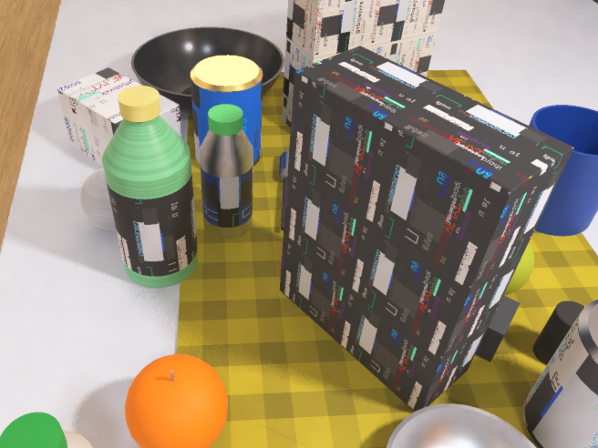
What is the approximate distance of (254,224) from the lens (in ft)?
1.858

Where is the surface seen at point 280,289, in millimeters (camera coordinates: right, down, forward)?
(-17, 58, 501)

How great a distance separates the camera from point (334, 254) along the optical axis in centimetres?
41.6

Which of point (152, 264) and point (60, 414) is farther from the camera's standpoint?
point (152, 264)

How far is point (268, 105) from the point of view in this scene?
0.739 m

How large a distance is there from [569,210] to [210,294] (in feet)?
1.152

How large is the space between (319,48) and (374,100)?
0.938ft

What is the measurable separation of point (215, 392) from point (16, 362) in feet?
0.592

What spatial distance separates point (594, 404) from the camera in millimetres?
354

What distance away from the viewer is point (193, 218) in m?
0.482

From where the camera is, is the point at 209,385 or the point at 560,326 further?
the point at 560,326

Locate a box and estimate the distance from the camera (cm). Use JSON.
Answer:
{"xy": [407, 216], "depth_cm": 34.2}

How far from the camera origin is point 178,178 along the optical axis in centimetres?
43.1

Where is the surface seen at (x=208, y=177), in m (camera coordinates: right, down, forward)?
(-0.082, -0.042, 0.503)

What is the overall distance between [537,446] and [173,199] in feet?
1.047

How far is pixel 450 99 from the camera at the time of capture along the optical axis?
34.4 centimetres

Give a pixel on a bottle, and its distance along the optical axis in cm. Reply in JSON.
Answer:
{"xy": [226, 174], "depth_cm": 49.5}

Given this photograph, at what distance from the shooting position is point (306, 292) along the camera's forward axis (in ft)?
1.540

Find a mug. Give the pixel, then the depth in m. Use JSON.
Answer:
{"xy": [582, 168], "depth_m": 0.530}

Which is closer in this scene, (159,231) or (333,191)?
(333,191)
